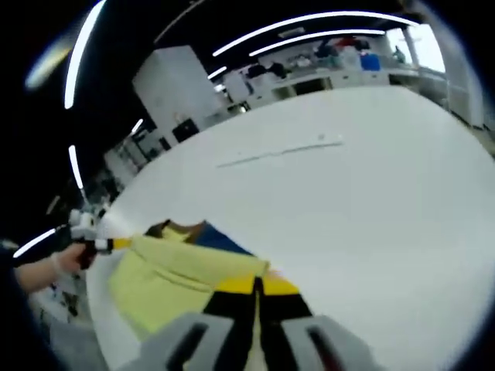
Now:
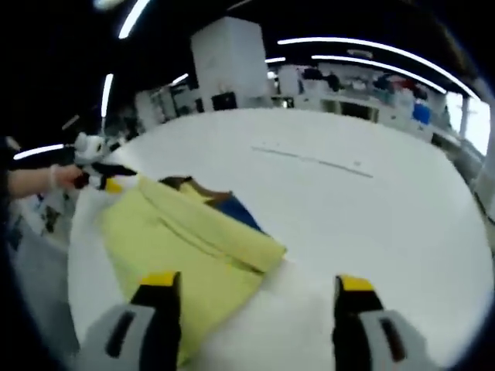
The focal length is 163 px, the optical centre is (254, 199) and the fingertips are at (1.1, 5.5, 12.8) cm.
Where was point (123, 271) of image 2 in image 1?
[139, 331]
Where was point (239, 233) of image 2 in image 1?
[220, 261]
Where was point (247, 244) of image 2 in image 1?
[229, 270]
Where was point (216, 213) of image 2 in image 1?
[196, 249]
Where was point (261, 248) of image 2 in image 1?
[242, 269]
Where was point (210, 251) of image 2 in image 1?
[200, 287]
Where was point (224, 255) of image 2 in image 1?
[215, 286]
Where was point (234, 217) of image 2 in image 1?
[213, 246]
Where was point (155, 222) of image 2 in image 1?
[151, 276]
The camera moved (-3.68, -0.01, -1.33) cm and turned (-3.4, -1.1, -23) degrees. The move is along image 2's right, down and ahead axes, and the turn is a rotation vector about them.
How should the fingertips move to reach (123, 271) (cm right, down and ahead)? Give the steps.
Match in image 1: (139, 331)
Lens distortion: too large to triangulate
Estimated depth ≈ 15.3 cm
Right of the camera ≈ -18.1 cm
Down from the camera ≈ 10.0 cm
Offset = (right, down, depth) - fingertips = (-18.1, 10.0, 15.3) - (1.1, 5.5, 12.8) = (-19.2, 4.5, 2.5) cm
Would closing now pinch that exact spot? no
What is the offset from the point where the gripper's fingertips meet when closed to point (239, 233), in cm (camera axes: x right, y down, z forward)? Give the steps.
Match in image 1: (220, 261)
Lens distortion: too large to triangulate
Estimated depth ≈ 17.5 cm
Right of the camera ≈ -1.6 cm
Down from the camera ≈ 3.8 cm
Offset = (right, down, depth) - fingertips = (-1.6, 3.8, 17.5) - (1.1, 5.5, 12.8) = (-2.7, -1.7, 4.7) cm
Would closing now pinch that exact spot? no
